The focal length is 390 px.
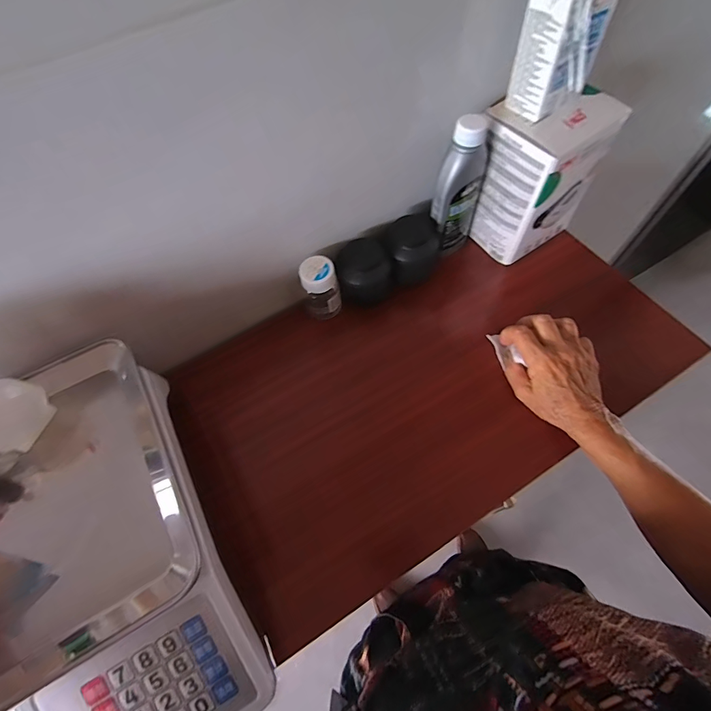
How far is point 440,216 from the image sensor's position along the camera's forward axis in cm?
46.1

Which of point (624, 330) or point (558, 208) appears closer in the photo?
point (558, 208)

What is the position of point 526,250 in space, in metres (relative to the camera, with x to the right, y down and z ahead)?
(0.221, -0.135, 0.507)

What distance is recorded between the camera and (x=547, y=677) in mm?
227

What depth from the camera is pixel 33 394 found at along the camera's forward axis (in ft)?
1.080

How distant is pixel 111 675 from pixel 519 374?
43.2 cm

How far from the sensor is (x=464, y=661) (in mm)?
289

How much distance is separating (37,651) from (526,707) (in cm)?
42.5

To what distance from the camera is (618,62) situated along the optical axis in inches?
39.27

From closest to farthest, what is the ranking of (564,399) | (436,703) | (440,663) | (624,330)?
1. (436,703)
2. (440,663)
3. (564,399)
4. (624,330)

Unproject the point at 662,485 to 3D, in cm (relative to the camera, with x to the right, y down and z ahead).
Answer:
(26.7, 11.3, 34.2)

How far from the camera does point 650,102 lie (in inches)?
38.29

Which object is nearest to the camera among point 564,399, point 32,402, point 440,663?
point 440,663

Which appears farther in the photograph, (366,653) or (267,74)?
(267,74)

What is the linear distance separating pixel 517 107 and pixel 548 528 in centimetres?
108.8

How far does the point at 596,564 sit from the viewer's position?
1.041 m

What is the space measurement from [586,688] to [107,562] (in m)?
0.484

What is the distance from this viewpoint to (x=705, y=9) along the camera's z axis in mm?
818

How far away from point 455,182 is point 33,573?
0.587 m

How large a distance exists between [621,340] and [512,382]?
215 mm

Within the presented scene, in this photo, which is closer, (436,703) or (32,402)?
(436,703)

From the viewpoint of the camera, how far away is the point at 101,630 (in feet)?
1.353

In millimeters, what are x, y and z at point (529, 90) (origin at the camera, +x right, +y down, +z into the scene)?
(167, -255, 378)
